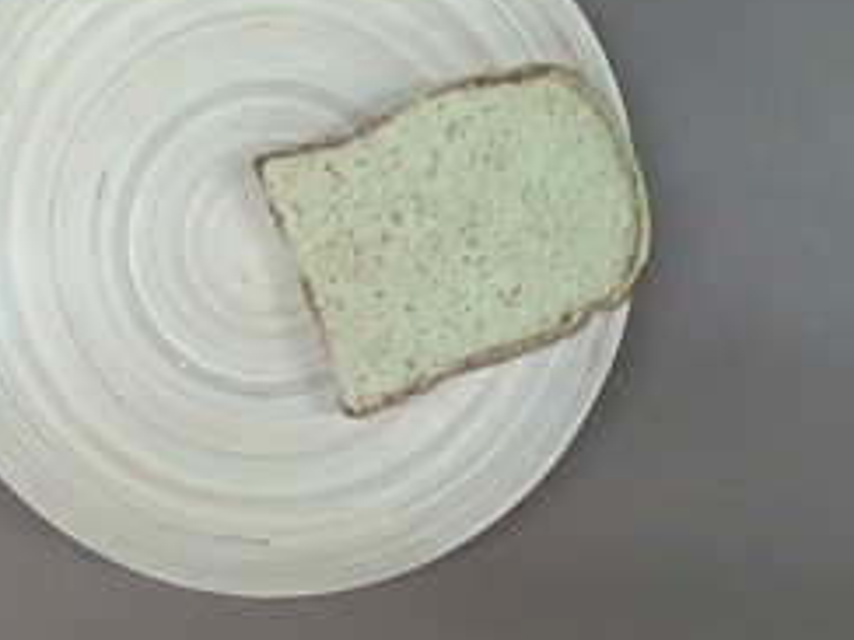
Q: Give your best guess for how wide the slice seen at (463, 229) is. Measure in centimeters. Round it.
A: about 14 centimeters
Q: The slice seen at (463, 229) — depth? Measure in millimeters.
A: about 551 millimeters
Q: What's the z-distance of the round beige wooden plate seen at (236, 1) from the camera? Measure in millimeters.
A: about 552 millimeters
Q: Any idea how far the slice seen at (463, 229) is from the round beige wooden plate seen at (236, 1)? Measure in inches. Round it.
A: about 5 inches
